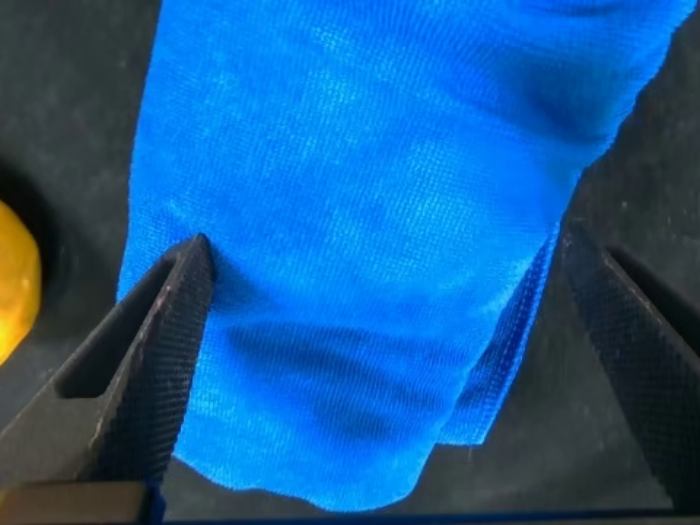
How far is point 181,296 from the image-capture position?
0.101 m

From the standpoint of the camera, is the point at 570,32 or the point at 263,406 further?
the point at 263,406

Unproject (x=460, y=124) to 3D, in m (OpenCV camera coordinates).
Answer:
(0.024, -0.030, 0.101)

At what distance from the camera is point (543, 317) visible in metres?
0.157

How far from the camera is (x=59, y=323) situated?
0.518 ft

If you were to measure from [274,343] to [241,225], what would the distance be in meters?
0.035

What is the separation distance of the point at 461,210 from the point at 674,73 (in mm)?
74

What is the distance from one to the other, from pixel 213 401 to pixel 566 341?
0.384 feet

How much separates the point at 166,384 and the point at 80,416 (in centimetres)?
2.2

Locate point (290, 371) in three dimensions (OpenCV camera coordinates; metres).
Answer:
(-0.017, 0.030, 0.132)

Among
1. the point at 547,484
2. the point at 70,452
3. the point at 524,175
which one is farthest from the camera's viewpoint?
the point at 547,484

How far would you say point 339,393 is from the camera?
0.443 feet

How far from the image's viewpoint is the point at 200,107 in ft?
0.353

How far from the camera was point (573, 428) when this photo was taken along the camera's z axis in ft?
0.579

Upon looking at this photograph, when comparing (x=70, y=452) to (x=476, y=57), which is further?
(x=476, y=57)

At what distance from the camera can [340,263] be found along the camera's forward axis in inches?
4.50

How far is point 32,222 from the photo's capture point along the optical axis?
14.3 cm

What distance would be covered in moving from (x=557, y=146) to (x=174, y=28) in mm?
90

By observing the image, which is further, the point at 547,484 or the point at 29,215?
the point at 547,484

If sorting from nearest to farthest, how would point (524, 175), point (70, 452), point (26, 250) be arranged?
point (70, 452)
point (524, 175)
point (26, 250)

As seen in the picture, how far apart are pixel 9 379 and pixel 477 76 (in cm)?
18.4

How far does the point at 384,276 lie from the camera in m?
0.116

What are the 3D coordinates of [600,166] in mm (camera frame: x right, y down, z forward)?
(73, -28, 136)
